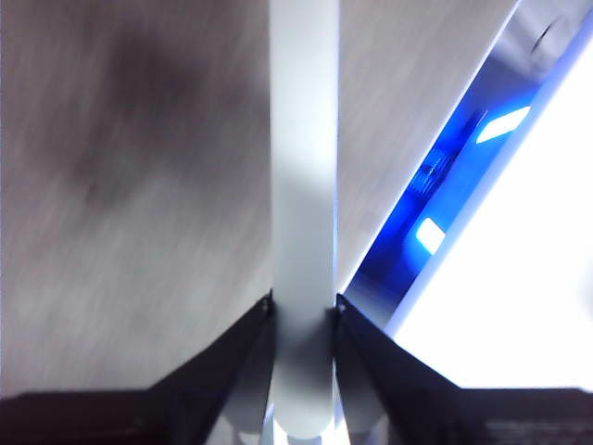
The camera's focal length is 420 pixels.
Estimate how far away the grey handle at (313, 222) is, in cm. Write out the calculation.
Actual span: about 1.7 cm
Edge pixels: (273, 222), (337, 222)
Span in the image = 337 - 273 = 64 px
Distance = focal length * actual span / span in the image = 420 * 1.7 / 64 = 11.2 cm
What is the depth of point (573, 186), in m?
0.240
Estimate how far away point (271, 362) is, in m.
0.119
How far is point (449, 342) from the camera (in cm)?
25.7
